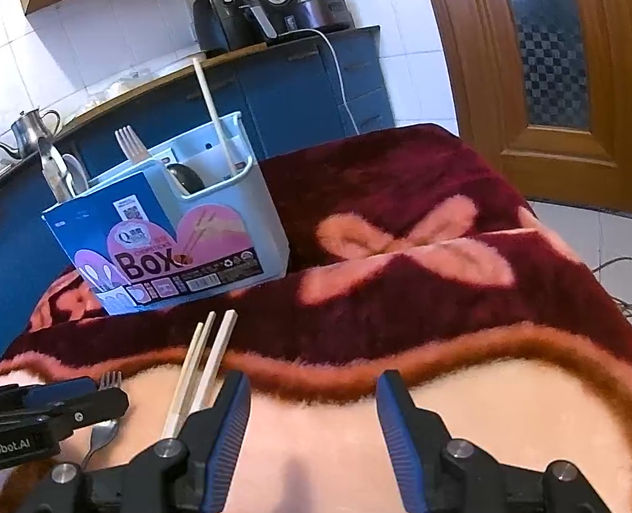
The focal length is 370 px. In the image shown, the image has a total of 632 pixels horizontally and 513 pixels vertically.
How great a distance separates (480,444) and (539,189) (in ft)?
4.733

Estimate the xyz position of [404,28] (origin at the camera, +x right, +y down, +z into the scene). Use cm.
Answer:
(35.2, -92.2, 123.2)

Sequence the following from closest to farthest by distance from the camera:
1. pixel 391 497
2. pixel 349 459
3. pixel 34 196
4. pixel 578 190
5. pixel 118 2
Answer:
pixel 391 497 → pixel 349 459 → pixel 34 196 → pixel 118 2 → pixel 578 190

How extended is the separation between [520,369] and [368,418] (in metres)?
0.076

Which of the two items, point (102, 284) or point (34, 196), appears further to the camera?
point (34, 196)

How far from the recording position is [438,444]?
77 millimetres

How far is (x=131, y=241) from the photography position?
0.808 ft

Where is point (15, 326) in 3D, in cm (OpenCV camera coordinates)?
(-59.8, 12.4, 53.6)

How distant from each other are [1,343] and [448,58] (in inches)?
63.53

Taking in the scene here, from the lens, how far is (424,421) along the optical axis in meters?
0.086

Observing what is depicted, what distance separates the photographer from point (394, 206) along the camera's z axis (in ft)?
1.037

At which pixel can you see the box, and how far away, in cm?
(192, 231), 24.5 cm

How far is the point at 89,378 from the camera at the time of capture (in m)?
0.216

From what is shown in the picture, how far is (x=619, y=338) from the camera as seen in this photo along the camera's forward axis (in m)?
0.136

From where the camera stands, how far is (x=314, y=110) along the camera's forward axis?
3.684 feet

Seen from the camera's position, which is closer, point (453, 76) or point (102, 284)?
point (102, 284)

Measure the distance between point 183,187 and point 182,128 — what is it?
623 millimetres

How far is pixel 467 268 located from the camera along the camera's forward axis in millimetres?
216
